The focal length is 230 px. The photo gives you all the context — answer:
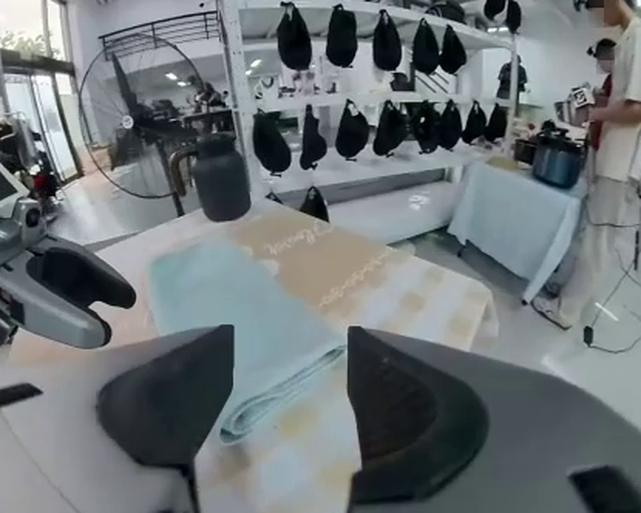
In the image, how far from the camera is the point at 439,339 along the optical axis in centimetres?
28.8

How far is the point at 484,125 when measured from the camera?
1.24 meters

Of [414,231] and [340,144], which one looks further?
[414,231]

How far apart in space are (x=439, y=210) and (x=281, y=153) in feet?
4.74

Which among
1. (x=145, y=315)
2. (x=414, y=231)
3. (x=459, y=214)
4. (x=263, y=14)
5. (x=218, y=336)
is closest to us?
(x=218, y=336)

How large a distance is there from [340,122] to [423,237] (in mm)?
1187

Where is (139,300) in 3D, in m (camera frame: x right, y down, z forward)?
(-0.308, 0.089, 0.337)

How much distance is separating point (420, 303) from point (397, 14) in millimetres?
1254

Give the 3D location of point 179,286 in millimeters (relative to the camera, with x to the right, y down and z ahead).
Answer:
(-234, 58, 354)

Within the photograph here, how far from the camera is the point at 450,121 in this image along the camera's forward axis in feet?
3.65

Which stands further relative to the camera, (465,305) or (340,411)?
(465,305)

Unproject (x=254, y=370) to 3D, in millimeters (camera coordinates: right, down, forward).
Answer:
(-72, 132, 254)

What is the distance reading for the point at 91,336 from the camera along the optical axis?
11.9 centimetres

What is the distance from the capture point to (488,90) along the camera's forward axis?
5.272 ft

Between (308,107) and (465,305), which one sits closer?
(465,305)

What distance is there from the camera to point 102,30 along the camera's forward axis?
2480 millimetres

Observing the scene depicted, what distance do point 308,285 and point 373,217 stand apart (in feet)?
4.79

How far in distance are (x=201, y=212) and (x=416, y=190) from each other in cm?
200.3

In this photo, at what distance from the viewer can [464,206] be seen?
1.36 metres

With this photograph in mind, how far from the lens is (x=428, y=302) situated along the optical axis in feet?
1.11

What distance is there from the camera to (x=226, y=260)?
1.338 ft

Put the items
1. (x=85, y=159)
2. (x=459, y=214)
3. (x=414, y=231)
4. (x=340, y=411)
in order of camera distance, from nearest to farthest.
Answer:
(x=340, y=411)
(x=459, y=214)
(x=414, y=231)
(x=85, y=159)

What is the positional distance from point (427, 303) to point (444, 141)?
1.24 m
